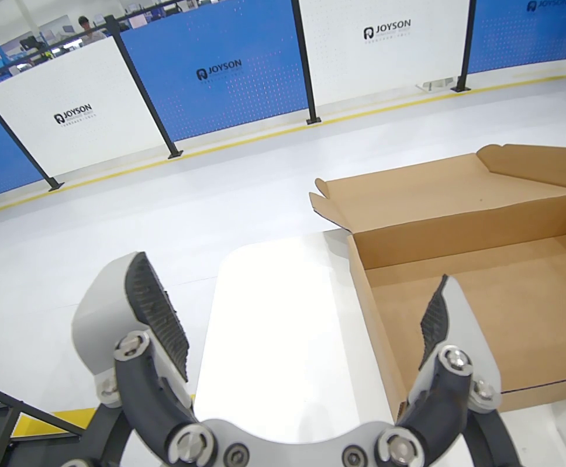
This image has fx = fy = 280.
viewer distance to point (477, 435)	2.7 inches
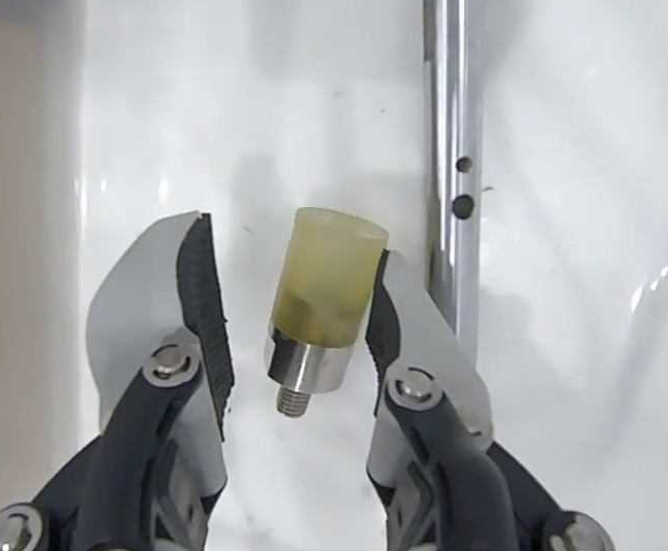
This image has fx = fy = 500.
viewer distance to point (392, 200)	5.4 inches
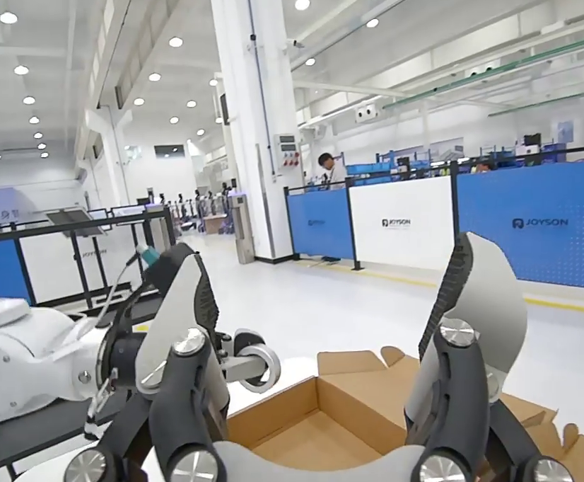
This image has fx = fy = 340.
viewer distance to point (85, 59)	215.9 inches
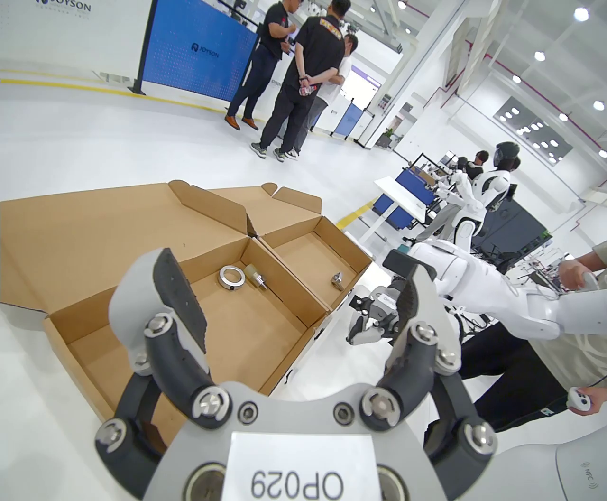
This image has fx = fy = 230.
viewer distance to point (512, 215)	164.9 inches
